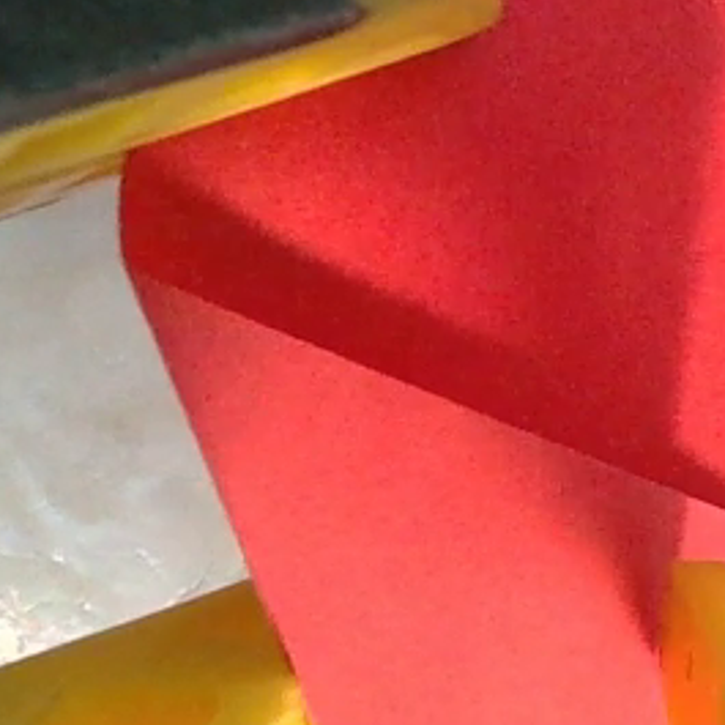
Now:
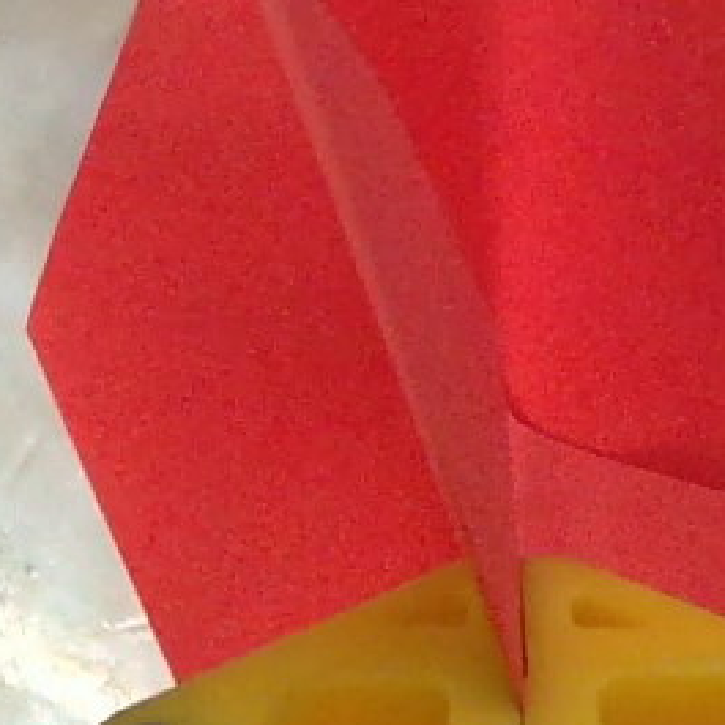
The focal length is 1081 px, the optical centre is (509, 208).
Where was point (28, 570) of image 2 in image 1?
hidden
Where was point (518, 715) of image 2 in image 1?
on the gripper
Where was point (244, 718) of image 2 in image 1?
on the gripper
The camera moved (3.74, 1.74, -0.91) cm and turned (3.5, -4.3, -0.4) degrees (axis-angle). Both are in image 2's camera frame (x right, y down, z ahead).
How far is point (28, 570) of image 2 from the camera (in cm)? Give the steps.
In image 1: hidden, so can't triangulate
Estimated depth ≈ 12.7 cm
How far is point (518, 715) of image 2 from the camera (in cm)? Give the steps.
In image 1: it moves with the camera, so can't triangulate
Estimated depth ≈ 6.5 cm
